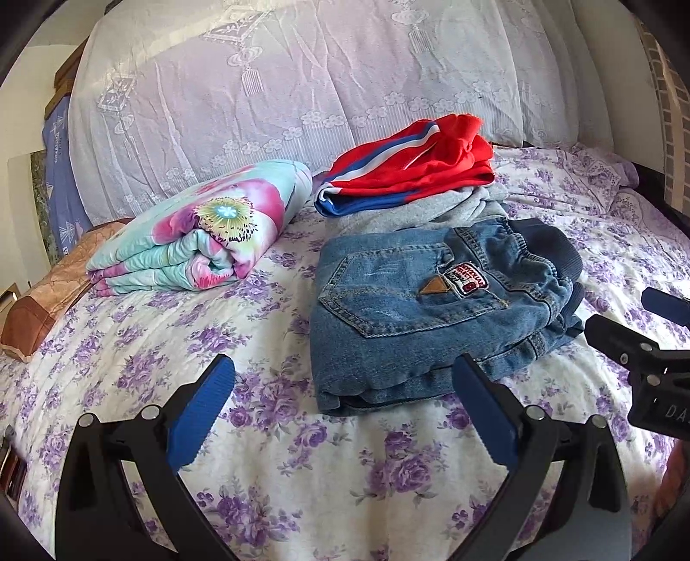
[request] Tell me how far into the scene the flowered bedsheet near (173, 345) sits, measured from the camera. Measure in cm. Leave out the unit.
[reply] 22.7
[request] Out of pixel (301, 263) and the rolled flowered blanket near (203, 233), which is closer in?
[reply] rolled flowered blanket near (203, 233)
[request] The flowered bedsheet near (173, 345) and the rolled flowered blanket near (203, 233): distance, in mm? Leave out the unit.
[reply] 152
